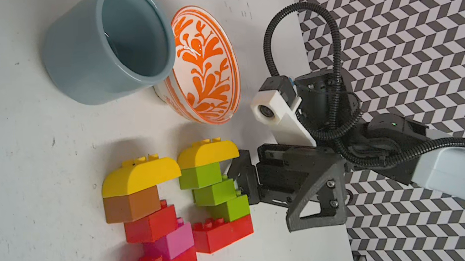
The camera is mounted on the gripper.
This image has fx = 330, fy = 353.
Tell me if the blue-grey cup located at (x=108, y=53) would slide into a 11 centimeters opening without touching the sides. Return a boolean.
true
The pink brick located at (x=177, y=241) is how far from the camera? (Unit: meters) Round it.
0.29 meters
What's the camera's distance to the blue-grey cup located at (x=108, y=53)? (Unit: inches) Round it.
9 inches
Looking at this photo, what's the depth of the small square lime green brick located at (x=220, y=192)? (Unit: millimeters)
348 millimeters
